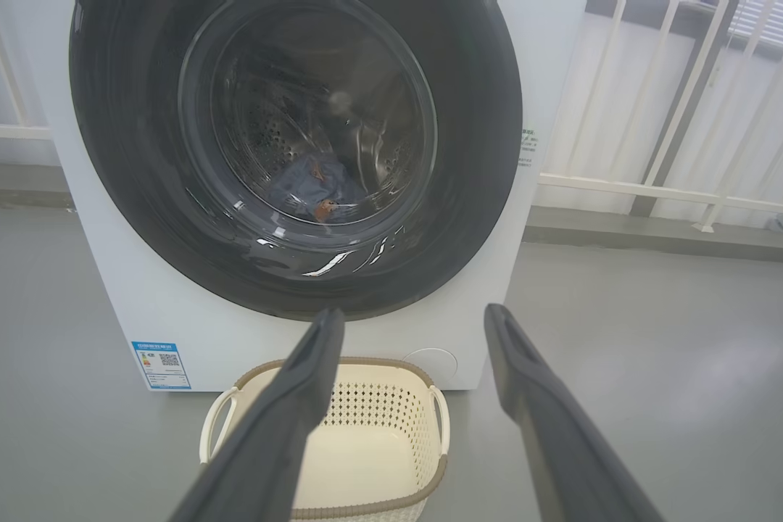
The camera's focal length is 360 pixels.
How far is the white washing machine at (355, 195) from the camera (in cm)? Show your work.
Actual size ≈ 57.1 cm
Edge pixels: (72, 195), (532, 195)
Size in the image = 532 - 72 = 460 px
Depth = focal length × actual size / size in the image = 360 × 57.1 / 460 = 44.7 cm
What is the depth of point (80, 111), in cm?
31.5
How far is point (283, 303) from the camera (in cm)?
47.4
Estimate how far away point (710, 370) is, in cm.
81.5
